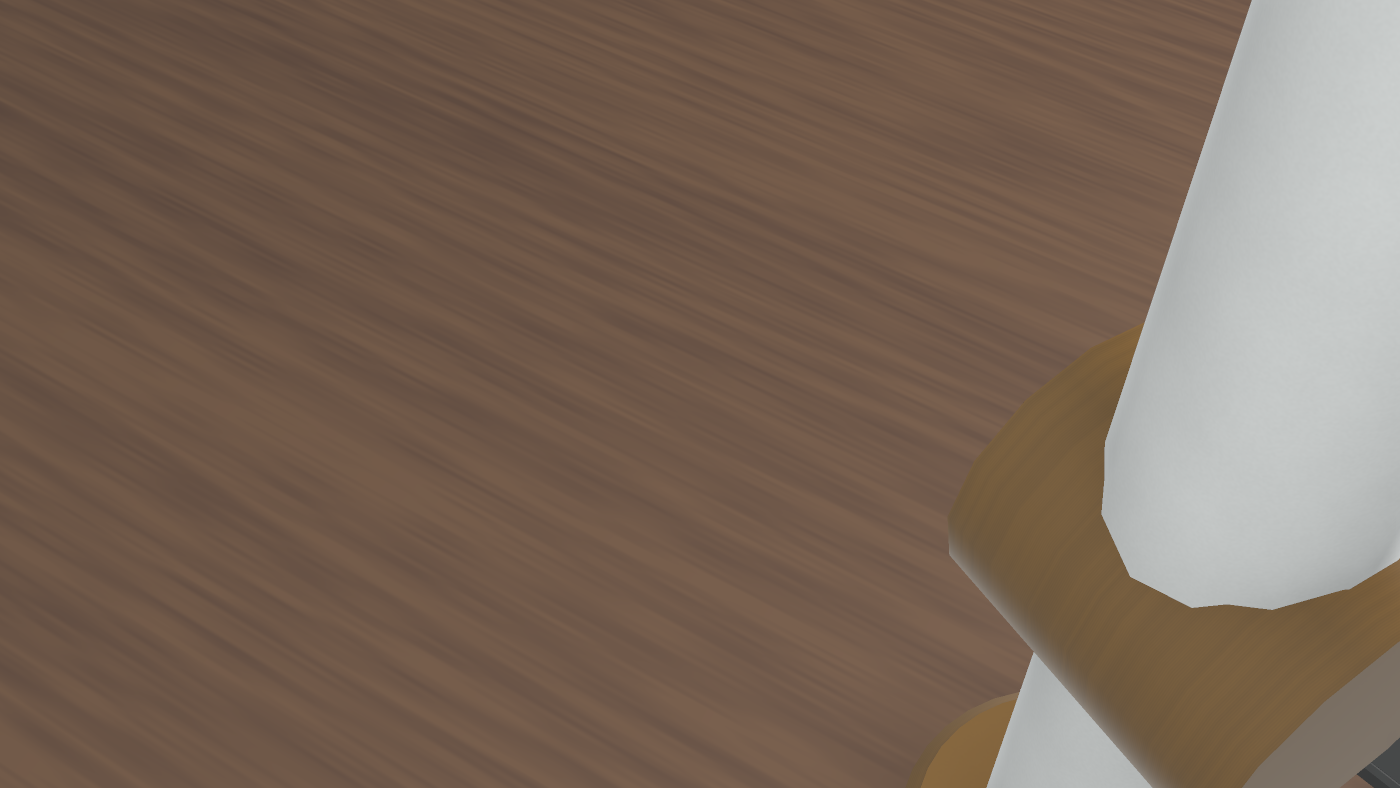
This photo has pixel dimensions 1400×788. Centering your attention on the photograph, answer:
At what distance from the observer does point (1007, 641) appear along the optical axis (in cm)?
51.3

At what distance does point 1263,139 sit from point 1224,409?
51mm

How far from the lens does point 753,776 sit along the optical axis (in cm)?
47.9

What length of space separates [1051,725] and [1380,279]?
0.159m

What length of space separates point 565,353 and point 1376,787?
30.3 centimetres

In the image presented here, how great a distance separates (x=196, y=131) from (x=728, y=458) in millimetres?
274

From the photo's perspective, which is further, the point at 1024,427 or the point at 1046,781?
the point at 1046,781

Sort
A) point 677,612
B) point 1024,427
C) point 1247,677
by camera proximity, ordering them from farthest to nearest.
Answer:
1. point 677,612
2. point 1024,427
3. point 1247,677

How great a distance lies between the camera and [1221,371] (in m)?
0.264

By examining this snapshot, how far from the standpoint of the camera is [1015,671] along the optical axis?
50.6cm

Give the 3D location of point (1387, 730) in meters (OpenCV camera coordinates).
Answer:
(0.142, 0.069, 0.333)

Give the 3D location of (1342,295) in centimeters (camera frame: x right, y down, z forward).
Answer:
(9.5, -1.5, 23.9)

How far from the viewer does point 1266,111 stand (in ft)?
0.770

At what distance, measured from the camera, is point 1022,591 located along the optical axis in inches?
13.07

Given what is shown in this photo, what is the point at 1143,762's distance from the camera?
32.0 cm

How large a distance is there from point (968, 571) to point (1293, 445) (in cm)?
10.3

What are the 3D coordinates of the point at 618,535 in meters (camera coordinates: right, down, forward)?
(-0.027, 0.047, 0.536)

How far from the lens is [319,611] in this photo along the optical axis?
0.512 meters

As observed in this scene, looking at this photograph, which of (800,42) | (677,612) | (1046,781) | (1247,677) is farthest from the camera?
(800,42)

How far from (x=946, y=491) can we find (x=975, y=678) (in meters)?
0.074

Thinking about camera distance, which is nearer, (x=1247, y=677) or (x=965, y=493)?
(x=1247, y=677)

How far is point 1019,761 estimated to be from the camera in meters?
0.386

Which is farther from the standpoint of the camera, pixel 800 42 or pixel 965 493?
pixel 800 42
